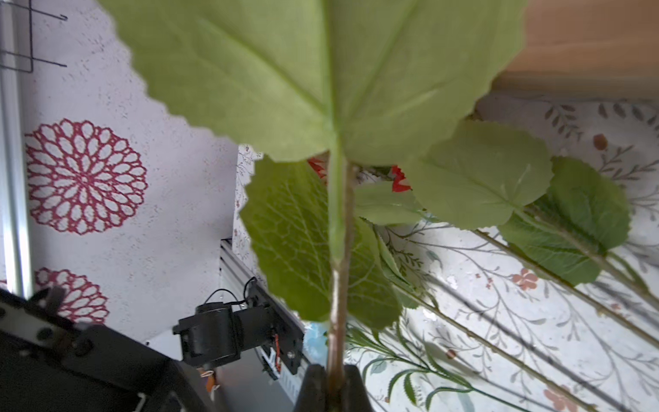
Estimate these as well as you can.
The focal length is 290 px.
Input: Which lies at a shorter distance from the camera: pixel column 424, row 273 or pixel column 630, row 166?
Output: pixel column 630, row 166
Input: camera-to-pixel column 217, row 185 minus camera-to-pixel column 461, row 289 (cm)? Round it. Leave out the unit.
Output: 49
Input: Which is nearer to the camera, would you say: pixel column 86, row 370 or pixel column 536, row 106?
Output: pixel column 86, row 370
Input: How far is pixel column 645, row 275 from me, looking through this camera (cm)? Round it. Leave out the unit.
Output: 16
